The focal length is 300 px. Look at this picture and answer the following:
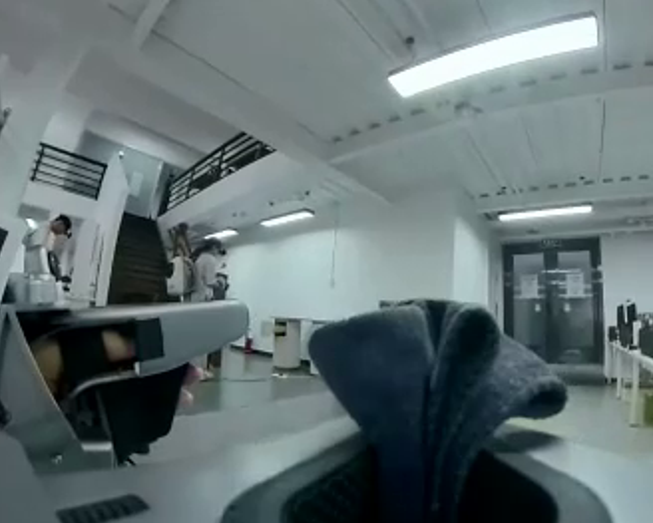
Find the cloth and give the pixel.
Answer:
(429,378)

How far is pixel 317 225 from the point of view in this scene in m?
5.077

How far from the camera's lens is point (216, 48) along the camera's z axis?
82.92 inches

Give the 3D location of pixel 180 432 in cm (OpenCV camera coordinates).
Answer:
(-112.7, 120.0, 203.2)

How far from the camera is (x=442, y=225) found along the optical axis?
11.340ft

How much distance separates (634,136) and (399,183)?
2.888 m

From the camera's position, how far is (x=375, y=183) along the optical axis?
3986 millimetres

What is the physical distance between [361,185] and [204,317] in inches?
143.60

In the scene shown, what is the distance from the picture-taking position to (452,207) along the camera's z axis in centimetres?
340.4

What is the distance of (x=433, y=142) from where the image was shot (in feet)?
9.370

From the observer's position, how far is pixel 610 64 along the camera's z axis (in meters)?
1.246

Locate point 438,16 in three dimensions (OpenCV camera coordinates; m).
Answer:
(0.581, -1.542, 1.471)

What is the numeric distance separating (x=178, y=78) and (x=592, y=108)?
3.422 meters

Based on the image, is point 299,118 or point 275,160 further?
point 275,160

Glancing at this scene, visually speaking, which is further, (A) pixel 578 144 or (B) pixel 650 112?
(A) pixel 578 144

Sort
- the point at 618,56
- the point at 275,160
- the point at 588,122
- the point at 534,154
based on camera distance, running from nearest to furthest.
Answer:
the point at 618,56
the point at 588,122
the point at 534,154
the point at 275,160

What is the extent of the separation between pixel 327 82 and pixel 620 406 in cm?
483.1

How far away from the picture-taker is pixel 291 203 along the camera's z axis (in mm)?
5149
